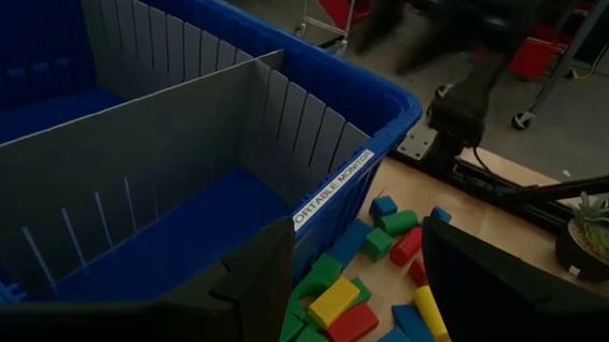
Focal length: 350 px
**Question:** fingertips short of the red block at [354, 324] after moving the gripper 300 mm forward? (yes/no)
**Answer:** No.

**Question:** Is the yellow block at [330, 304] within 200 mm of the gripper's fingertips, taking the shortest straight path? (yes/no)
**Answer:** No.

